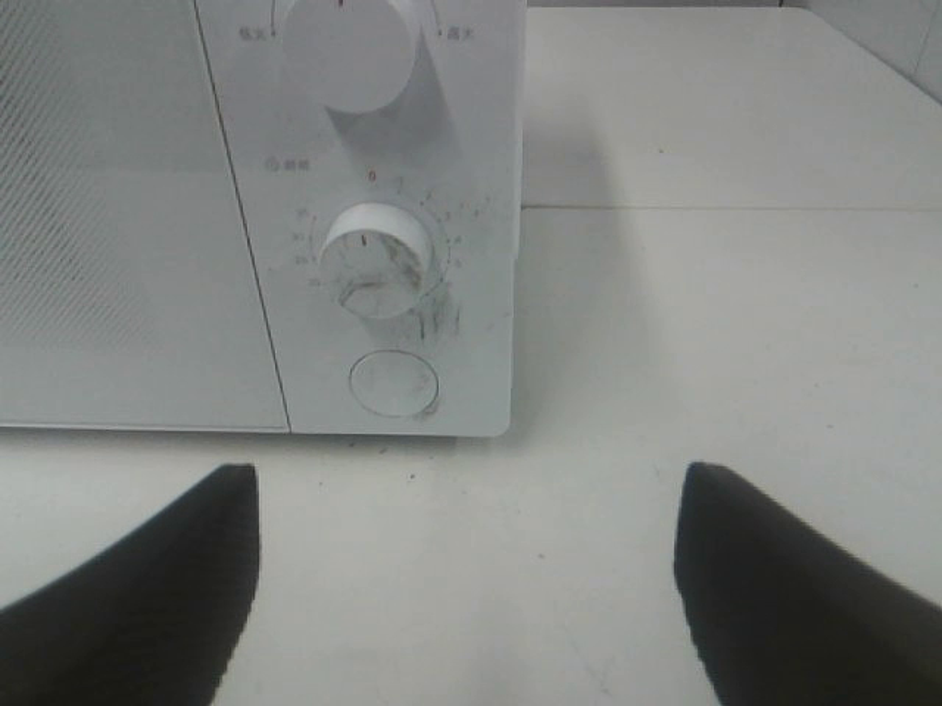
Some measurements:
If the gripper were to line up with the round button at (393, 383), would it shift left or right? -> left
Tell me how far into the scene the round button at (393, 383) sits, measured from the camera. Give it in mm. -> 294
